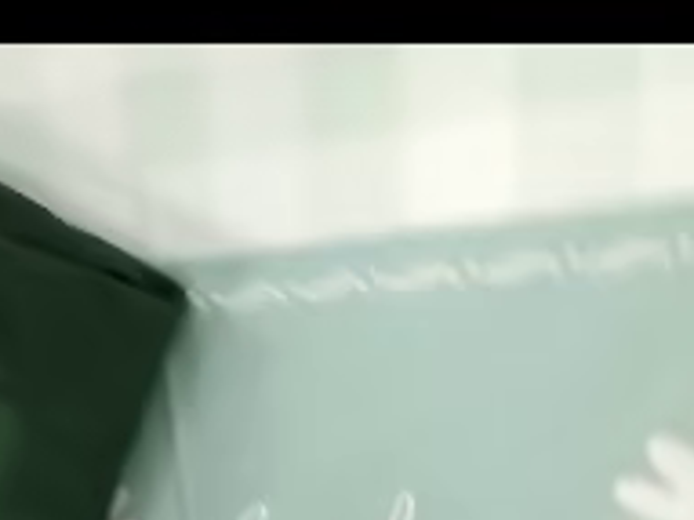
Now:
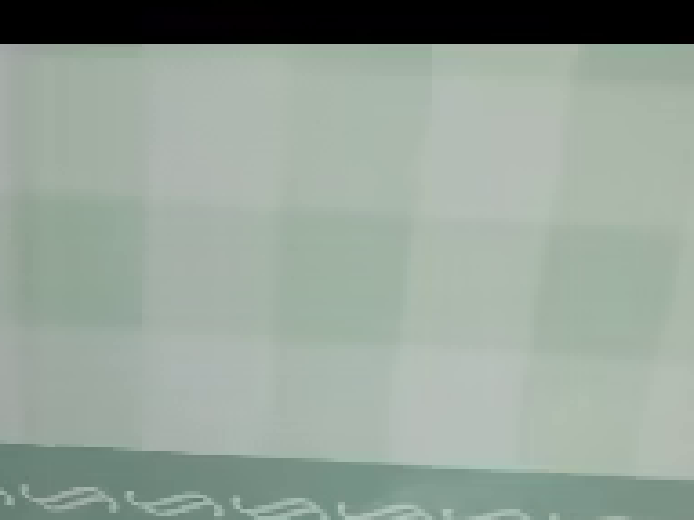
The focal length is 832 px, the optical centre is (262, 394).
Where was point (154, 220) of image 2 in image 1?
[227, 74]
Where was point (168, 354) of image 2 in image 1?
[248, 184]
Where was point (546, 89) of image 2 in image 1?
out of view
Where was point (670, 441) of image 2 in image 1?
out of view
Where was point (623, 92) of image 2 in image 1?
out of view
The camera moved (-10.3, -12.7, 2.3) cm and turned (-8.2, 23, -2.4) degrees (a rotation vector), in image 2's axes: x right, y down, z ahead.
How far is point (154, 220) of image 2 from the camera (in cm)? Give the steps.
Same point in image 1: (227, 74)
Lens distortion: small
With the camera's turn undone = (227, 74) rotated by (8.2, -23, 2.4) degrees = (-131, -127)
Disparity in y = -127 - 220 = -347 px
Pixels from centre = -127 - 394 = -521 px
Depth = (focal length * move down - pixels from centre * move ahead) / disparity = (832 * (-12.7) - (-521) * 2.3) / (-347) = (-10566.4 - (-1198.3)) / (-347) = -9368.1 / (-347) = 27.0 cm
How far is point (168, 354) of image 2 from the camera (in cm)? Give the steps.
Same point in image 1: (248, 184)
Lens distortion: small
With the camera's turn undone = (248, 184) rotated by (8.2, -23, 2.4) degrees = (-105, 15)
Disparity in y = 15 - 354 = -339 px
Pixels from centre = 15 - 394 = -379 px
Depth = (focal length * move down - pixels from centre * move ahead) / disparity = (832 * (-12.7) - (-379) * 2.3) / (-339) = (-10566.4 - (-871.7)) / (-339) = -9694.7 / (-339) = 28.6 cm
